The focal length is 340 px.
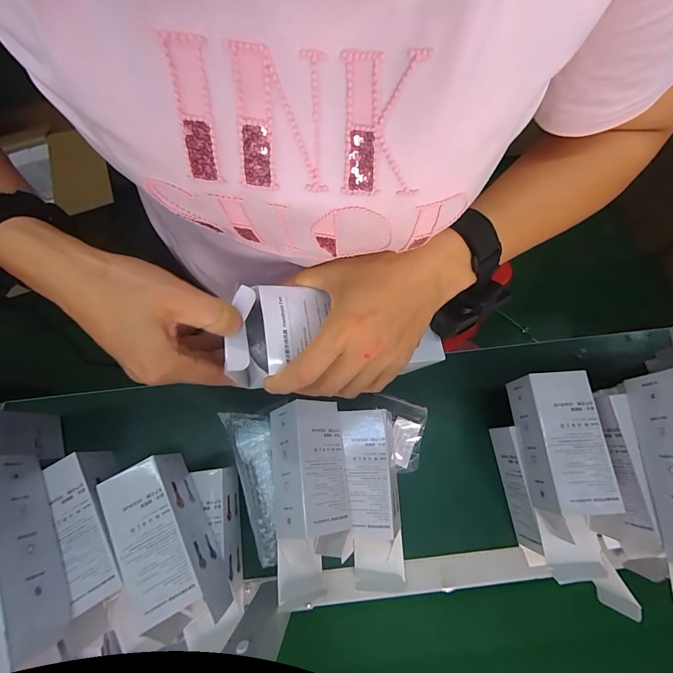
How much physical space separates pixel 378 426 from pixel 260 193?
0.372m

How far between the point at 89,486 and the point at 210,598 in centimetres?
18.7

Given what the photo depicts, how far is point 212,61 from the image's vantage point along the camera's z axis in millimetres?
133

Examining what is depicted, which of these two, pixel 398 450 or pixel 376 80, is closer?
pixel 376 80

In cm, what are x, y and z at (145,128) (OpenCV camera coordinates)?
(-8.7, -9.5, 15.4)

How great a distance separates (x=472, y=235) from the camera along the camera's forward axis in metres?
0.241

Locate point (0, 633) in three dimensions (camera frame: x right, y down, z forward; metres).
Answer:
(-0.284, 0.251, 0.286)

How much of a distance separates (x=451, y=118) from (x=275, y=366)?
175 mm

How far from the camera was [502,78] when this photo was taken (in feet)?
0.477

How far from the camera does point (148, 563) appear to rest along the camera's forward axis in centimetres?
36.4

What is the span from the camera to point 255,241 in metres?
0.223

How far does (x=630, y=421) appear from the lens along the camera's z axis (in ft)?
1.331

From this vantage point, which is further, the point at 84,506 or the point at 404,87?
the point at 84,506

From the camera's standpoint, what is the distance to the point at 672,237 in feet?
4.006

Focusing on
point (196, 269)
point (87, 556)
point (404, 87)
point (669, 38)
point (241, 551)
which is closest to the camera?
point (404, 87)

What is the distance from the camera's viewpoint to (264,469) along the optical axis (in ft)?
1.510

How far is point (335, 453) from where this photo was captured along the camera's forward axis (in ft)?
1.487

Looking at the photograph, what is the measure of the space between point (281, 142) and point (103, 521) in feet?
1.433

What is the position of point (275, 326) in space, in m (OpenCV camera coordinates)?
(-0.044, -0.007, 0.245)

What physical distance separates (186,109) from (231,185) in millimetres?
34

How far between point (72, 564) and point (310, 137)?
475mm

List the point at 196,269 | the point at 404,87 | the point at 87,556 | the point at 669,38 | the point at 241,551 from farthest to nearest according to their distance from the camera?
the point at 241,551 > the point at 87,556 > the point at 196,269 > the point at 669,38 > the point at 404,87

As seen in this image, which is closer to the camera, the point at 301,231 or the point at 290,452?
the point at 301,231
